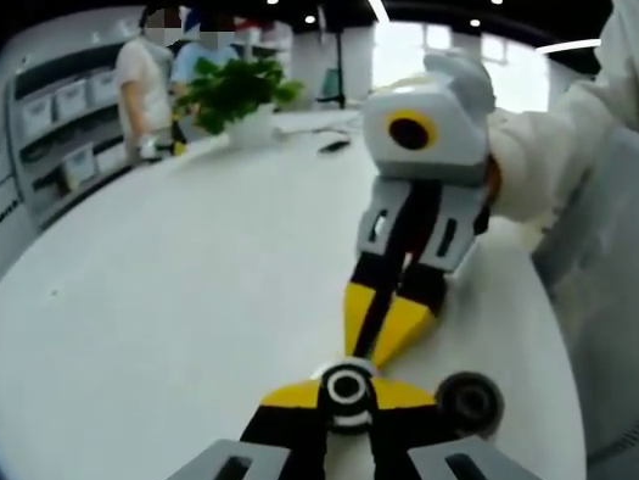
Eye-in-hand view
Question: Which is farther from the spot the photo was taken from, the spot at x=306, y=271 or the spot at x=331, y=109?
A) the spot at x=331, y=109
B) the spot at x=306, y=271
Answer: A

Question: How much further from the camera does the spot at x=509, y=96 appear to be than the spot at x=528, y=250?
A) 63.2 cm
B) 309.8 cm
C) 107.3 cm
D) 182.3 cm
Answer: B

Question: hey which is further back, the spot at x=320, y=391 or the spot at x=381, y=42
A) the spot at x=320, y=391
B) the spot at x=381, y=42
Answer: B

